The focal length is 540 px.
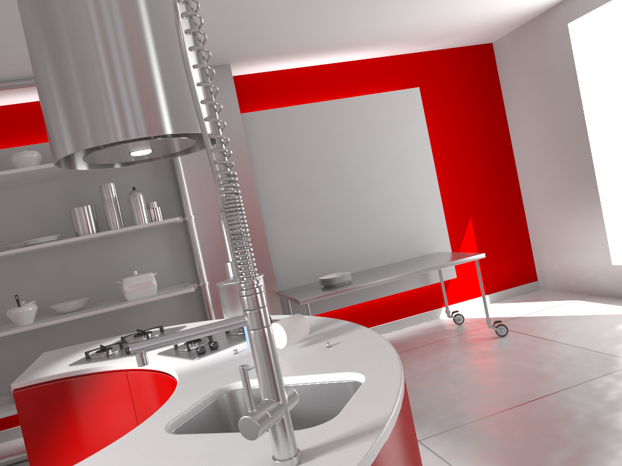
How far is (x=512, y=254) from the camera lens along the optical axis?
555 cm

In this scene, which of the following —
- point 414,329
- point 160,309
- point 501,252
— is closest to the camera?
point 160,309

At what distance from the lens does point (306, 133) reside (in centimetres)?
465

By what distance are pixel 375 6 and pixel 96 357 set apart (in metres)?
2.96

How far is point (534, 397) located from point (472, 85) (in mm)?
3445

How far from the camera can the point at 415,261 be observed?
4614mm

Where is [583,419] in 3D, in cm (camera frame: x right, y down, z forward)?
(135, 92, 267)

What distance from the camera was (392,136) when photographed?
487cm

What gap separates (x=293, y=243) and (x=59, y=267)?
6.02 feet

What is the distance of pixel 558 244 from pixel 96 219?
13.7 feet

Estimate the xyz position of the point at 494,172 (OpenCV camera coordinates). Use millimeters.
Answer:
(1873, -618, 5510)

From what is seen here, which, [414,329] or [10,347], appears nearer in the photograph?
[10,347]

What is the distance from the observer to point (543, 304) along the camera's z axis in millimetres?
4971

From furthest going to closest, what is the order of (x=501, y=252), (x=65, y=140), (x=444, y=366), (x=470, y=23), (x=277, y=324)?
(x=501, y=252) → (x=470, y=23) → (x=444, y=366) → (x=65, y=140) → (x=277, y=324)

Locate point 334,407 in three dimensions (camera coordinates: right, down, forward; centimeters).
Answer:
(6, 43, 133)

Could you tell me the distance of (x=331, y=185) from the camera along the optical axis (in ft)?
15.4

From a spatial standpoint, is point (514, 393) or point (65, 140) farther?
point (514, 393)

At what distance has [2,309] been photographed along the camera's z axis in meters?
3.97

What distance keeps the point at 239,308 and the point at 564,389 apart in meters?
2.10

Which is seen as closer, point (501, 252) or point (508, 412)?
point (508, 412)

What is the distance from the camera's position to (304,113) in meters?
4.64

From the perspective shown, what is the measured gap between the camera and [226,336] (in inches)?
80.0

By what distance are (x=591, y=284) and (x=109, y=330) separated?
4218 millimetres
